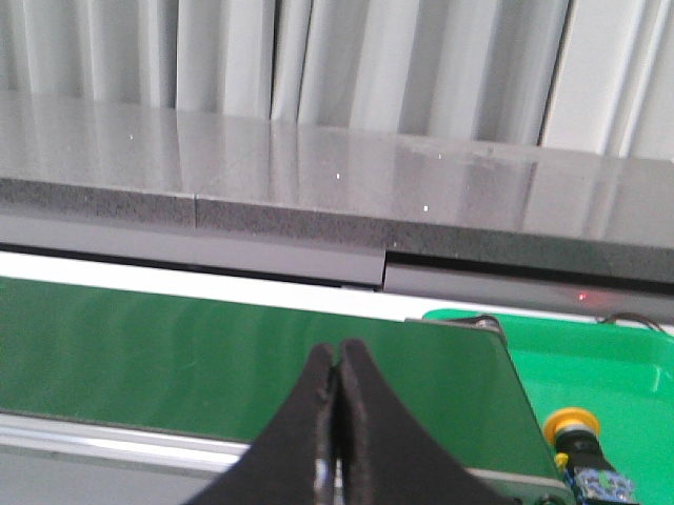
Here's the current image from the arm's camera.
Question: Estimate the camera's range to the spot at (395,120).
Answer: ~1.134 metres.

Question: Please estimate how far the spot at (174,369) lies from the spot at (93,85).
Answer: ~1.059 metres.

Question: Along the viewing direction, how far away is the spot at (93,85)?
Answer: ~1.185 metres.

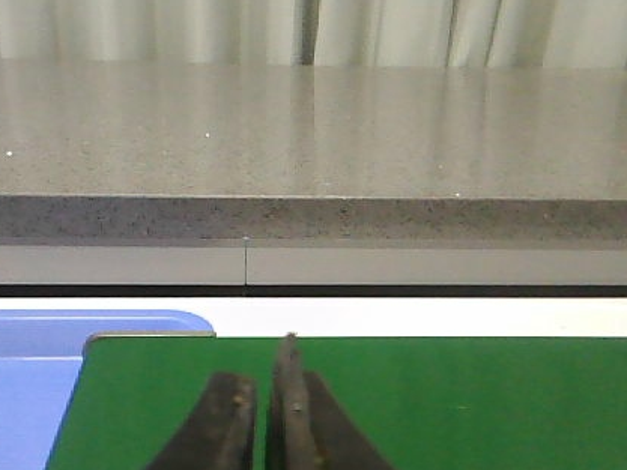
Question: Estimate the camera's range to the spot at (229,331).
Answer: ~0.590 metres.

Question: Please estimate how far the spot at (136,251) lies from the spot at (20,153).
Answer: ~0.169 metres.

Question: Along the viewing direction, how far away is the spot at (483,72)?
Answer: ~1.175 metres.

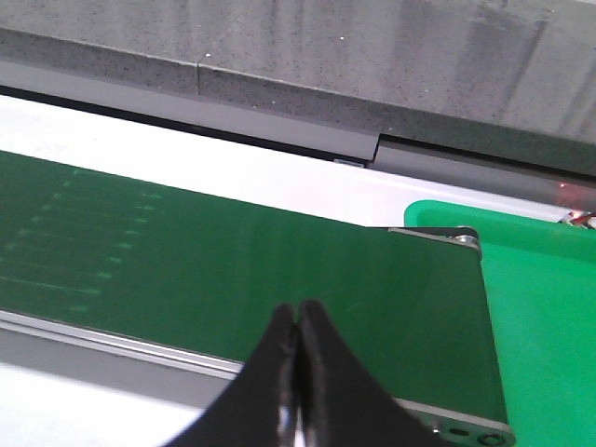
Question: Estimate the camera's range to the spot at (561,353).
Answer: ~0.395 metres.

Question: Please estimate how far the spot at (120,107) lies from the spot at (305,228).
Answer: ~0.336 metres.

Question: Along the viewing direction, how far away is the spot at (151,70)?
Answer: ~0.525 metres.

